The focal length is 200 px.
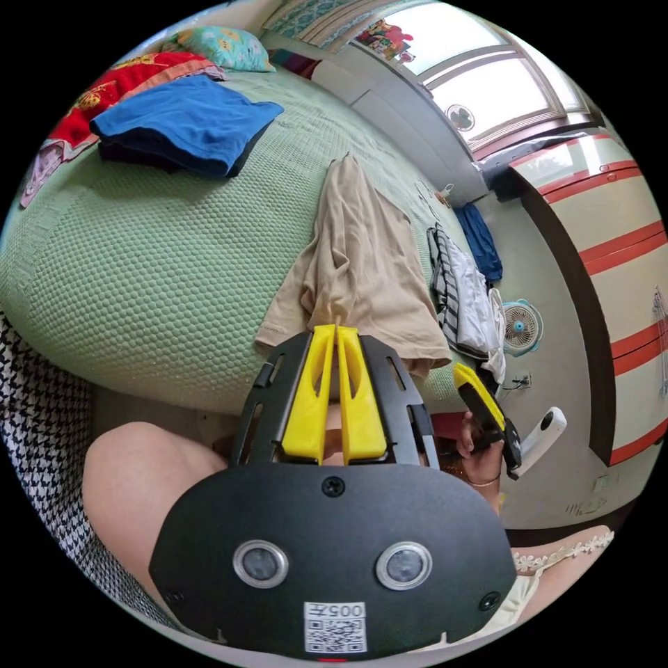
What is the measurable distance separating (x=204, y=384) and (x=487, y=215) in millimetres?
2911

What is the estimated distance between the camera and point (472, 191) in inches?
63.85

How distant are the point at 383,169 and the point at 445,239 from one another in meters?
0.41

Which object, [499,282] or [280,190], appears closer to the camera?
[280,190]

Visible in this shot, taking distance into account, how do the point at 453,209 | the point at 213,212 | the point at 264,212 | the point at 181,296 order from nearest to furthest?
the point at 181,296, the point at 213,212, the point at 264,212, the point at 453,209

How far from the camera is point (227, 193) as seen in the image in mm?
225

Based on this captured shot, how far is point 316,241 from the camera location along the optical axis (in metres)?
0.30

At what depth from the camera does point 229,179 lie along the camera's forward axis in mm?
225

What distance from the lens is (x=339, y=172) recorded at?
343 mm

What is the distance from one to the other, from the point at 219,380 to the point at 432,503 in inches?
10.06

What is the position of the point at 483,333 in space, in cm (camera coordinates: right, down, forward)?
(58.3, -2.2, 64.7)

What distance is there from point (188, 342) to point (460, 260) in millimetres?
850

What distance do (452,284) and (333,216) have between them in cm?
50.0

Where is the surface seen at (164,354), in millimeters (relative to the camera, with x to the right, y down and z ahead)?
(-204, 18, 176)

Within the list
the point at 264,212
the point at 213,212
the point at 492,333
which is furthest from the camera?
the point at 492,333

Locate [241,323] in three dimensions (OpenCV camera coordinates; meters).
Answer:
(-0.123, -0.021, 0.234)

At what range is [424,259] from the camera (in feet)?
2.02

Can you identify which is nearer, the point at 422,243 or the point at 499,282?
the point at 422,243

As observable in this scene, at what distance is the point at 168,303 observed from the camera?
17.6 cm

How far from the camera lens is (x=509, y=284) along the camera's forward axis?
1.46 metres

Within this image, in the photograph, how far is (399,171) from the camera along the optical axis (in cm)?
85.2

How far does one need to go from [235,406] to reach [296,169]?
1.521 ft

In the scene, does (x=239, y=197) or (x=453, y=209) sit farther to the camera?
(x=453, y=209)
